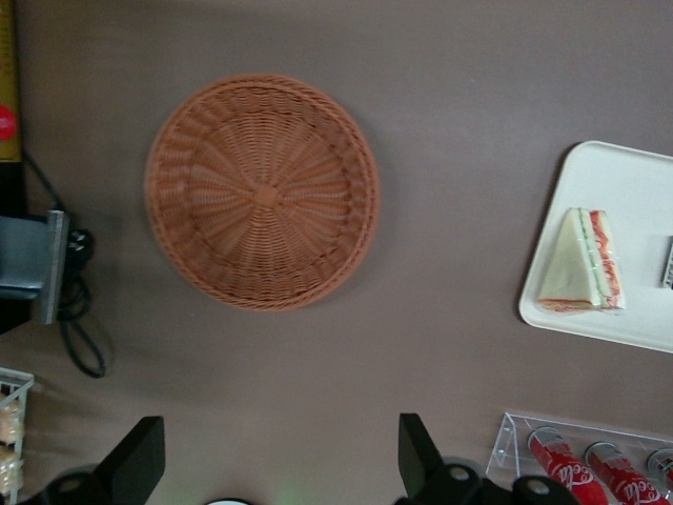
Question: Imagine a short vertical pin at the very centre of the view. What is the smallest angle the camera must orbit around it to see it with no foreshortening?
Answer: Approx. 78°.

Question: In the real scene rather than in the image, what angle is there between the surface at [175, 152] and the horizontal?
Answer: Approx. 50°.

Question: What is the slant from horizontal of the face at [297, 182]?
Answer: Approx. 1°.

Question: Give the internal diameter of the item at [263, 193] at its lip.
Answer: Approx. 273 millimetres.

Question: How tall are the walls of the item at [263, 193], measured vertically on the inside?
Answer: Approx. 41 millimetres.

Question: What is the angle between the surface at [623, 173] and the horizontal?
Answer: Approx. 0°.

